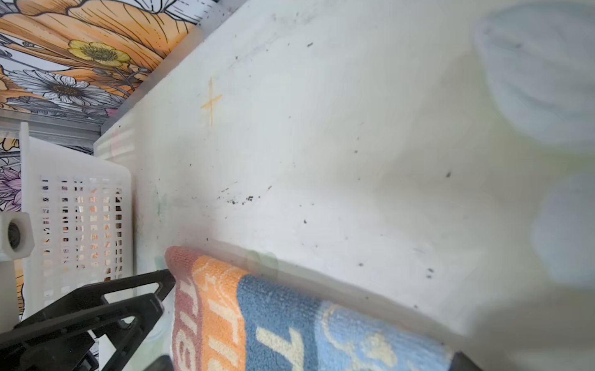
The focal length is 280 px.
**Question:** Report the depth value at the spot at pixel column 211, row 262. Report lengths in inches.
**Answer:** 8.0

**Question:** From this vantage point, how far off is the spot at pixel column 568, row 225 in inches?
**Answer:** 2.9

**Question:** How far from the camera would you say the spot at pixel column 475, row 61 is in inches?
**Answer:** 3.7

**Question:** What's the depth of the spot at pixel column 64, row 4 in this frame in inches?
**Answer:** 11.0

